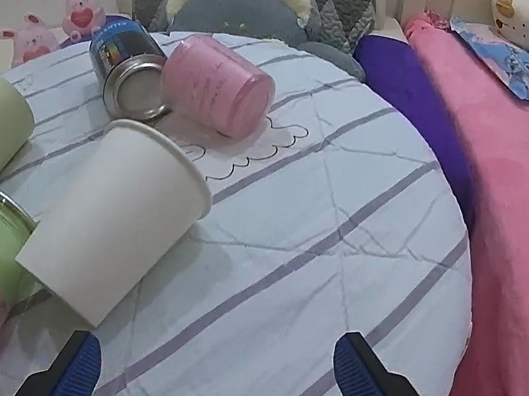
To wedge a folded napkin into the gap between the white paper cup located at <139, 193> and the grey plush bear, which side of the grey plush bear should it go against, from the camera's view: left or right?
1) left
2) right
1)

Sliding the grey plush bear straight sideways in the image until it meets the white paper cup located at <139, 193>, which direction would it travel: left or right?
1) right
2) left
2)

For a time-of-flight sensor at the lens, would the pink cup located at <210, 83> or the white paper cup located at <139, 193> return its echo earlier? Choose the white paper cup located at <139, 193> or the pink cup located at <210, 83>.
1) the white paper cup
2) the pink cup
1)

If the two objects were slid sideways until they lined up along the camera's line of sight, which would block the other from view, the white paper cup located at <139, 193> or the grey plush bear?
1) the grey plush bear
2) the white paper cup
2)

